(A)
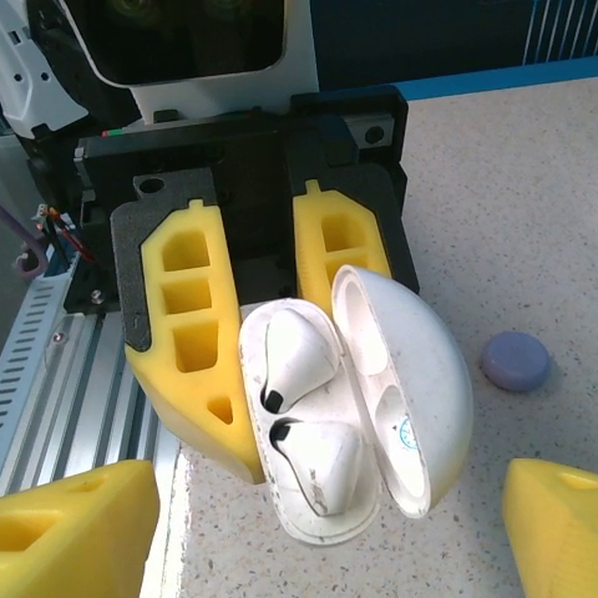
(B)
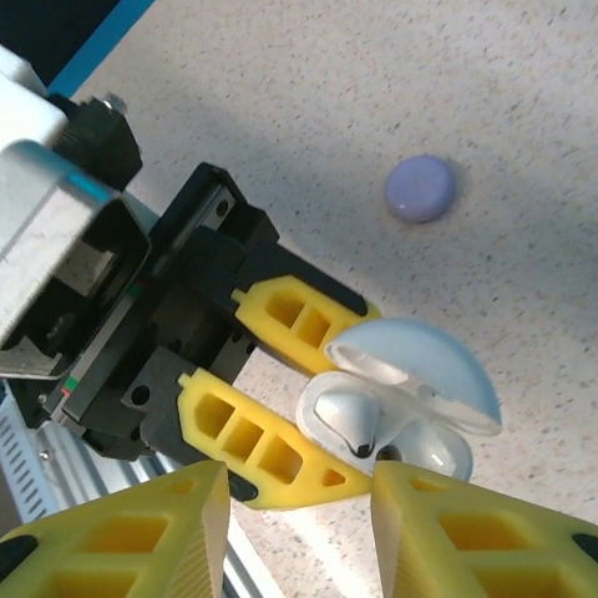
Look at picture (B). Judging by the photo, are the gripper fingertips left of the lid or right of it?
Left

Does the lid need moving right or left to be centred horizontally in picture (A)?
Left

